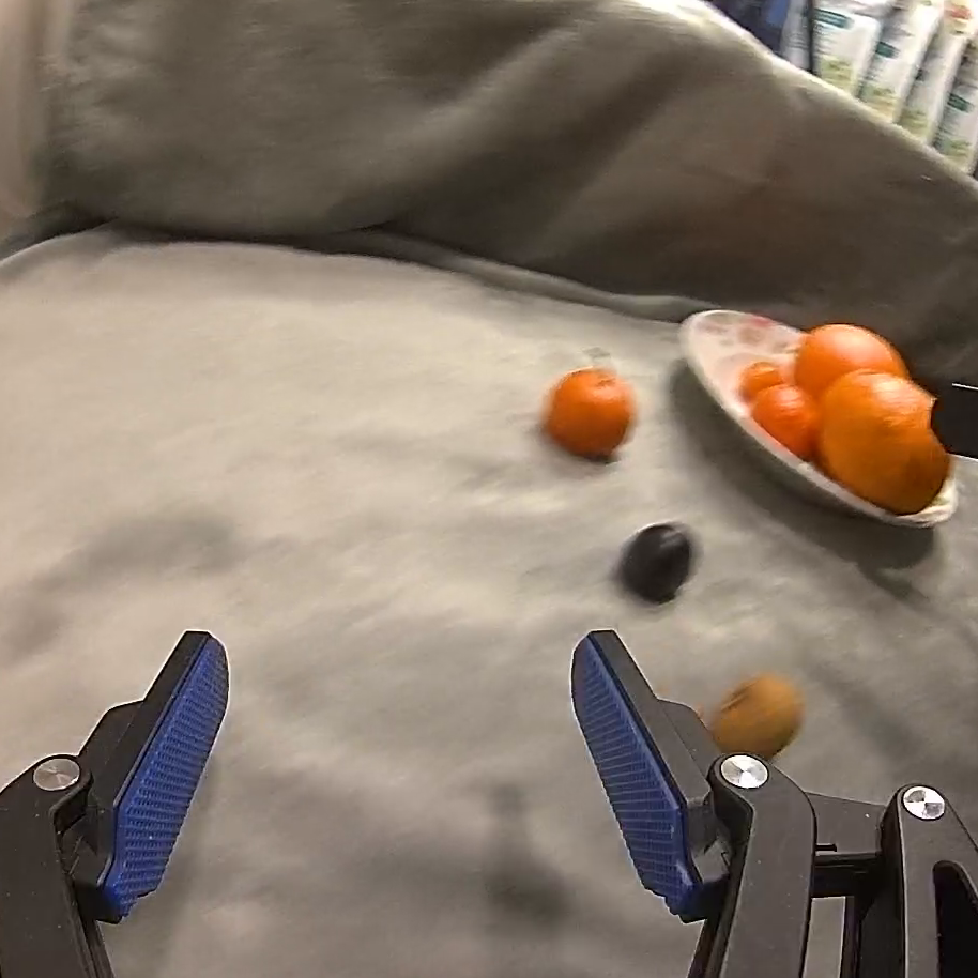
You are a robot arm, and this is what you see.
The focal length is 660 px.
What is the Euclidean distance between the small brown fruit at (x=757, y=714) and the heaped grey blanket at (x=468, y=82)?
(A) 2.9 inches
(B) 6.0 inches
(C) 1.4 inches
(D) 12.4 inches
D

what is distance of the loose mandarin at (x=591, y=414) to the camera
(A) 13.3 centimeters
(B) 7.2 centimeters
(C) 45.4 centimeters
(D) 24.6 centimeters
D

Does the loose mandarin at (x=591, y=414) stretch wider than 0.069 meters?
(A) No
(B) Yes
A

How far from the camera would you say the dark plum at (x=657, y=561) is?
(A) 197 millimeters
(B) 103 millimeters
A

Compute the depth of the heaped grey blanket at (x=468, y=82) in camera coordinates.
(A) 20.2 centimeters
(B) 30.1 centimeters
B

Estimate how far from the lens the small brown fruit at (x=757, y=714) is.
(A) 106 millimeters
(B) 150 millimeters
B

